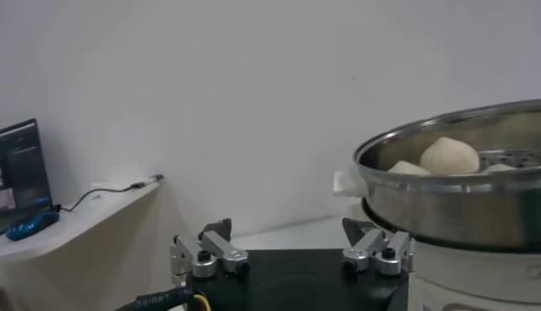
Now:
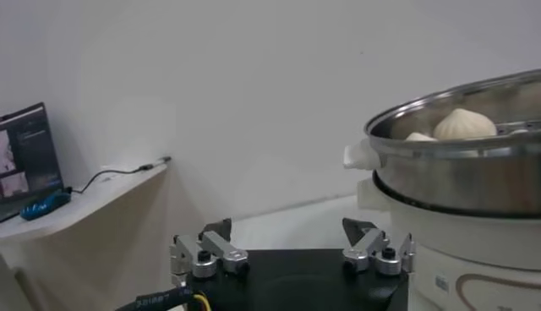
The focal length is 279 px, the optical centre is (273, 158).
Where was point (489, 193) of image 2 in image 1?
[472, 226]
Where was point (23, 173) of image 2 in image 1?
[10, 189]
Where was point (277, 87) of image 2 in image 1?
[270, 108]
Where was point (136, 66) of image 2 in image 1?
[131, 85]
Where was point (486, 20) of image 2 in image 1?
[469, 50]
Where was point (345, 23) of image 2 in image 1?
[336, 49]
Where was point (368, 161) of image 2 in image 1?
[357, 189]
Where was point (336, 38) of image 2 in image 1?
[327, 63]
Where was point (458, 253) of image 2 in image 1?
[444, 282]
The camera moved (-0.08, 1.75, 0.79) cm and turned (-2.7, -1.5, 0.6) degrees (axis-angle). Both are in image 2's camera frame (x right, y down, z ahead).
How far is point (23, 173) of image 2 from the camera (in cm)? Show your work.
Same point in image 1: (10, 189)
Lens distortion: small
Without the rotation = (10, 189) rotated by (2.7, 1.5, -0.6) degrees = (25, 178)
Disparity in y = 178 − 173 = 5 px, too small to triangulate
Depth by eye ≈ 80.3 cm
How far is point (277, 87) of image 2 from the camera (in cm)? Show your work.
Same point in image 1: (270, 108)
Lens distortion: small
Without the rotation = (270, 108) rotated by (2.7, 1.5, -0.6) degrees = (277, 94)
Disparity in y = 94 − 87 = 7 px, too small to triangulate
Depth by eye ≈ 66.2 cm
